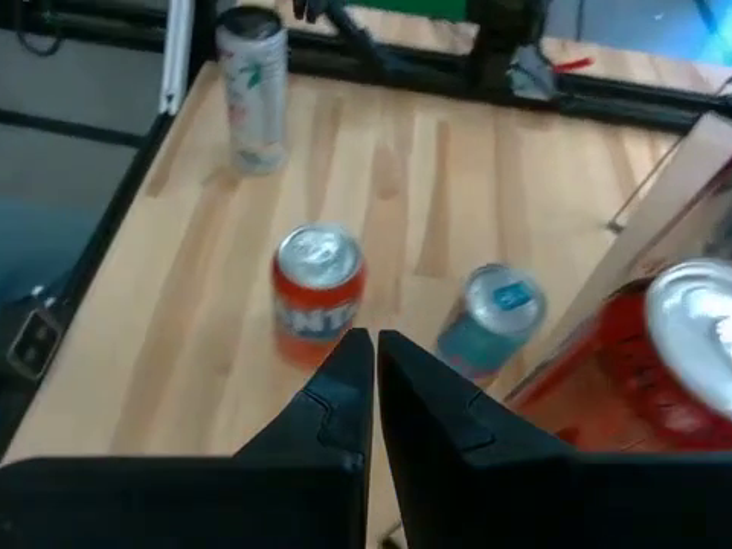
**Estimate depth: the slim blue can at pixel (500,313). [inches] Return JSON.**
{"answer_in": 12.0}

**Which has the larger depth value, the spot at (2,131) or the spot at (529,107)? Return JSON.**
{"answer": "spot at (2,131)"}

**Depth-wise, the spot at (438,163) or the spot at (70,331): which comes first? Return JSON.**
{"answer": "spot at (70,331)"}

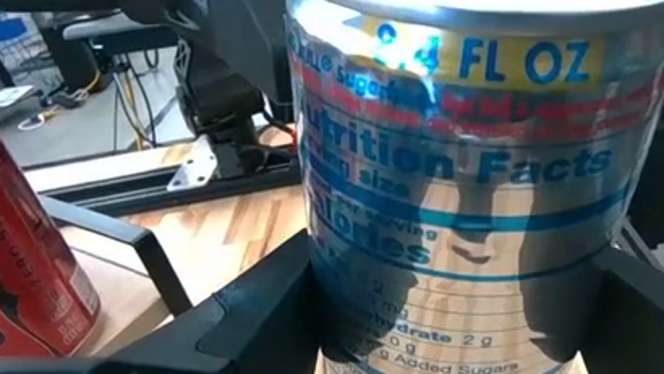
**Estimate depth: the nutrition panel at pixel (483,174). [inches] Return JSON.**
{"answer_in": 2.4}

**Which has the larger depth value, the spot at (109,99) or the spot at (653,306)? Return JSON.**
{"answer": "spot at (109,99)"}

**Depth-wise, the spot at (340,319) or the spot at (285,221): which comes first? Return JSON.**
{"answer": "spot at (340,319)"}

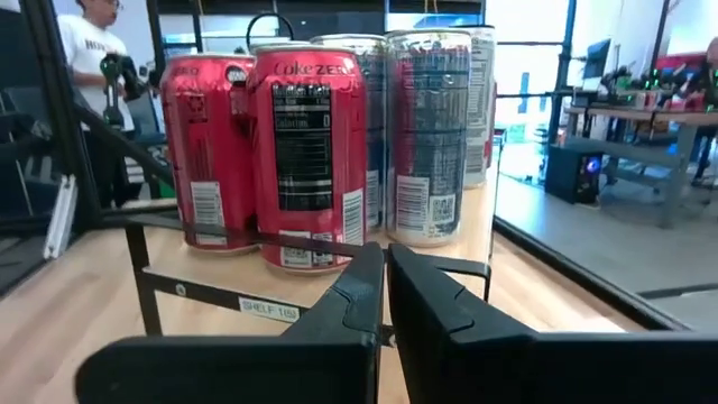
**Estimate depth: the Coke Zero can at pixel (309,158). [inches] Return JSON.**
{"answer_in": 7.3}

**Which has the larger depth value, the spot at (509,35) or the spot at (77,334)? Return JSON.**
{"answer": "spot at (509,35)"}

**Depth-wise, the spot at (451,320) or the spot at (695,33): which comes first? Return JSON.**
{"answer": "spot at (451,320)"}

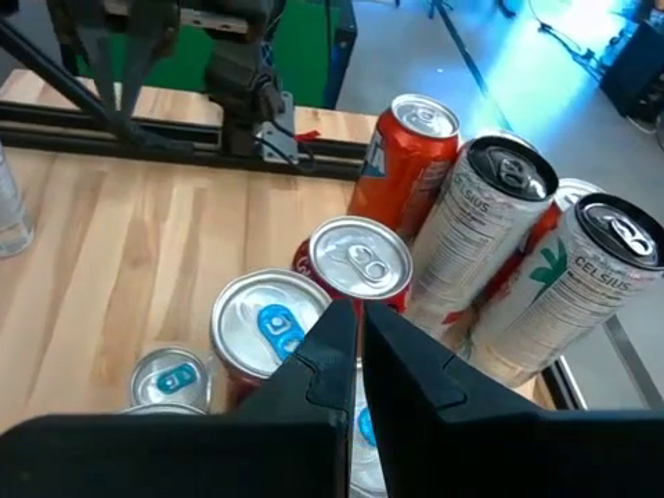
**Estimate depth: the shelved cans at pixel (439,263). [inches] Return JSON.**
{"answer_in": 11.3}

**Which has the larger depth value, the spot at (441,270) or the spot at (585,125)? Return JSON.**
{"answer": "spot at (585,125)"}

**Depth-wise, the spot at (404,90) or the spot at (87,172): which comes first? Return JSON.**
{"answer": "spot at (87,172)"}

